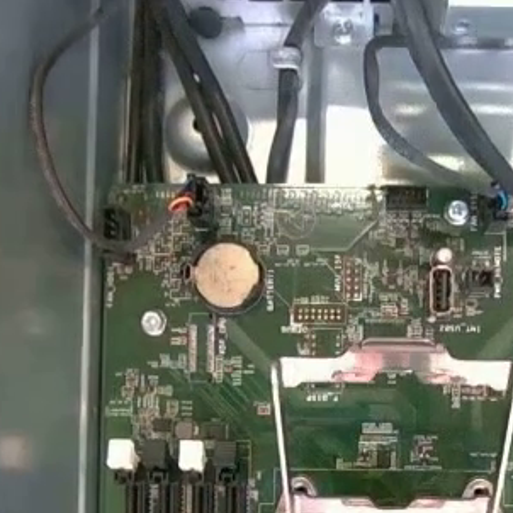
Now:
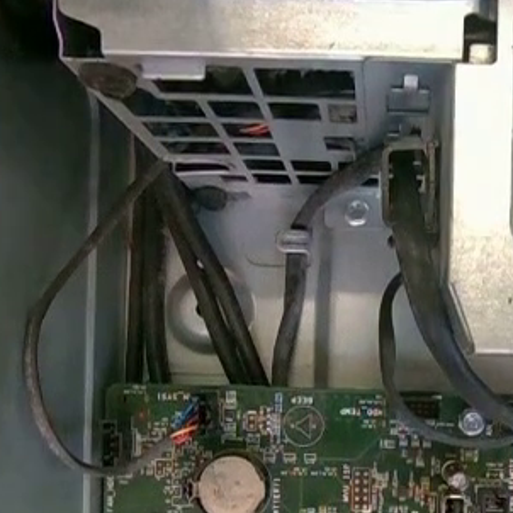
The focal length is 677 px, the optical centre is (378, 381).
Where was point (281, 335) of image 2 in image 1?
[274, 147]
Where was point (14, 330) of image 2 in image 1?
[21, 71]
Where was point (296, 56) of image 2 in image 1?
out of view
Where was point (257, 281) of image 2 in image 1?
[252, 104]
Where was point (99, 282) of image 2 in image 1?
[101, 86]
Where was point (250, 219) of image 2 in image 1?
[244, 48]
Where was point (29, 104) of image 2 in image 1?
out of view
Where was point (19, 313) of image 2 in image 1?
[26, 60]
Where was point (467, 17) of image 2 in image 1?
out of view
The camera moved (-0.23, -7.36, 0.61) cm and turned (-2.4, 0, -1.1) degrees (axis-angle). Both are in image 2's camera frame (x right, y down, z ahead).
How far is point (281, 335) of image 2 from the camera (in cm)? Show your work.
In image 1: (274, 147)
Lens distortion: small
With the camera's turn undone = (274, 147) rotated by (2.4, 0, 1.1) degrees = (277, 113)
Shift in y = 113 − 335 = -222 px
Pixels from centre = 113 − 381 = -268 px
Depth = (focal length × move down − pixels from centre × move ahead) ÷ shift = (677 × (-7.36) − (-268) × 0.61) ÷ (-222) = (-4982.72 − (-163.48)) ÷ (-222) = -4819.24 ÷ (-222) = 21.7 cm
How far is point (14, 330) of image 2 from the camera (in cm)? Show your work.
In image 1: (21, 71)
Lens distortion: small
With the camera's turn undone = (21, 71) rotated by (2.4, 0, 1.1) degrees = (20, 29)
Shift in y = 29 − 330 = -301 px
Pixels from centre = 29 − 381 = -352 px
Depth = (focal length × move down − pixels from centre × move ahead) ÷ shift = (677 × (-7.36) − (-352) × 0.61) ÷ (-301) = (-4982.72 − (-214.72)) ÷ (-301) = -4768 ÷ (-301) = 15.8 cm
